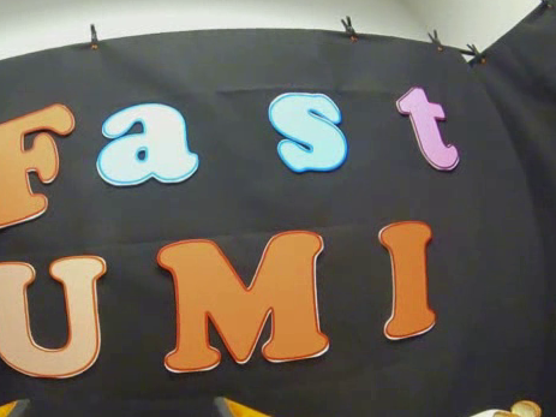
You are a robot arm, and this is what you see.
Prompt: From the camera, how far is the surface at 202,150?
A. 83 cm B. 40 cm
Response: A. 83 cm

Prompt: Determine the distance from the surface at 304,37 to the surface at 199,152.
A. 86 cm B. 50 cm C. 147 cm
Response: B. 50 cm

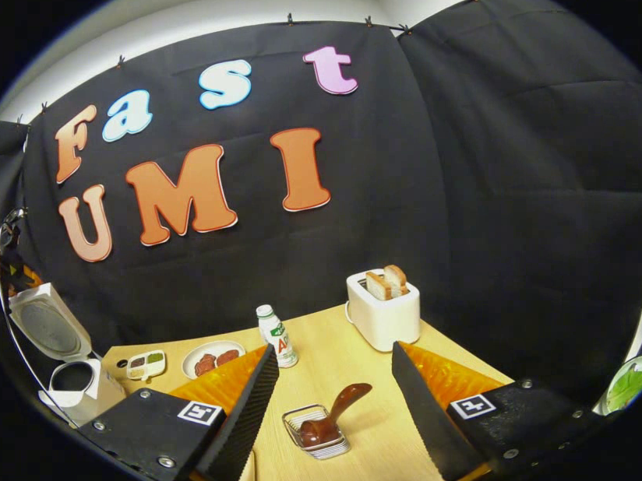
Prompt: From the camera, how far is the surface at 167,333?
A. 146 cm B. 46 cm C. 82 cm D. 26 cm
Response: C. 82 cm

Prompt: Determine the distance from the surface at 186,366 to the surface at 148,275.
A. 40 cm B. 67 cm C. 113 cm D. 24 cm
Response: A. 40 cm

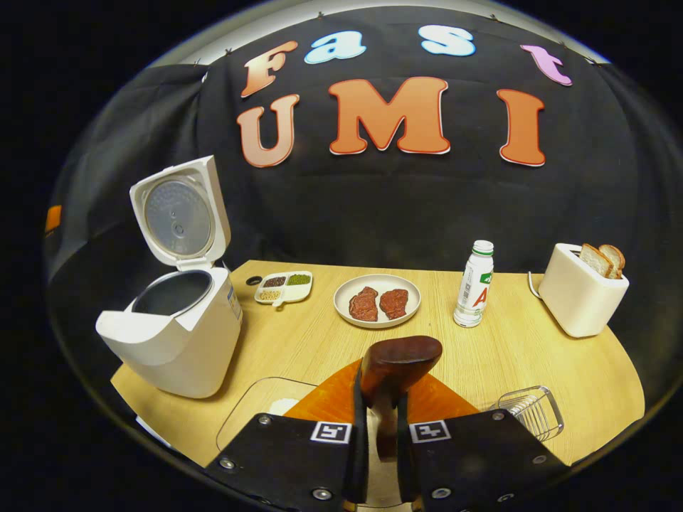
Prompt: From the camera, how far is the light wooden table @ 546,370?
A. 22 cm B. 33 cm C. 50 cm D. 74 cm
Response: A. 22 cm

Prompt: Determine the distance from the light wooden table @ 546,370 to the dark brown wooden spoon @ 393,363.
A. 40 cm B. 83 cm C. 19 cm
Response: A. 40 cm

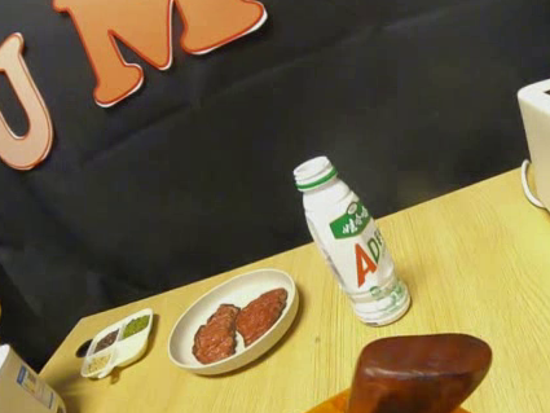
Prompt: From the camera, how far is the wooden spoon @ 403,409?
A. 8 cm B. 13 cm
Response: A. 8 cm

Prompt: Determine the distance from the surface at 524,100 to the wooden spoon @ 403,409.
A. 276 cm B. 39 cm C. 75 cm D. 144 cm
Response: B. 39 cm

